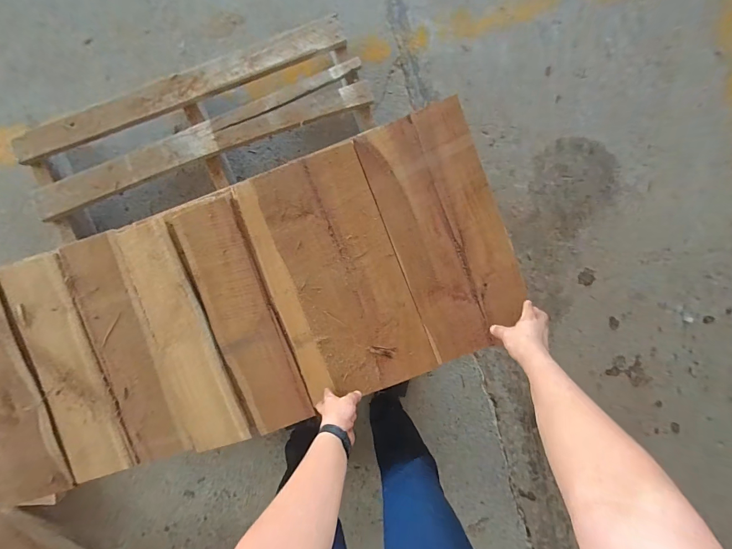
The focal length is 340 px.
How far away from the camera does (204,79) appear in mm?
1008

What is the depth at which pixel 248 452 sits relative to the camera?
3.949 ft

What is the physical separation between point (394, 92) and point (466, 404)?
3.606 feet

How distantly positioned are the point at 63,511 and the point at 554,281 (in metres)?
1.84

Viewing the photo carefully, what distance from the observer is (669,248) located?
1181 millimetres

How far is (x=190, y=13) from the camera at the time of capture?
114.7 centimetres

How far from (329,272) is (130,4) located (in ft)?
4.05

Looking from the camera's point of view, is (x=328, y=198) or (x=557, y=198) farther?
(x=557, y=198)

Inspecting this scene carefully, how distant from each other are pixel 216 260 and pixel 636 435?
1.47 metres

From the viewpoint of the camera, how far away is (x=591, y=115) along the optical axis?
3.732 feet

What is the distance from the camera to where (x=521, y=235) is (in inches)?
46.24

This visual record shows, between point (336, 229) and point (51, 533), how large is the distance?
148.0 cm

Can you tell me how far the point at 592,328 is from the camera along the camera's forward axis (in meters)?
1.18

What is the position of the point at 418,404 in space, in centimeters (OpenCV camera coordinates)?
(18.2, 44.8, 117.3)

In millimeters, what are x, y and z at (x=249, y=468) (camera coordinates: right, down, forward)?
(-412, 686, 1207)

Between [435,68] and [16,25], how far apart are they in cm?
141.1

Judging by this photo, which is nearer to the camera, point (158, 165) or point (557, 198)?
point (158, 165)

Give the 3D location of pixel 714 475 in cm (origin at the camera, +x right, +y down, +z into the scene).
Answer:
(123.5, 71.1, 121.0)

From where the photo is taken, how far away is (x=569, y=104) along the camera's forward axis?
45.73 inches

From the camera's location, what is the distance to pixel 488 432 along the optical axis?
120.2 centimetres

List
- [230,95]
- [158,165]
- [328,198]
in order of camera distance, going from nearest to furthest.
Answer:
[328,198] < [158,165] < [230,95]

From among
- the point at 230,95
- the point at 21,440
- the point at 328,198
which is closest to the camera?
the point at 328,198

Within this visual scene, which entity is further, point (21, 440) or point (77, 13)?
point (77, 13)
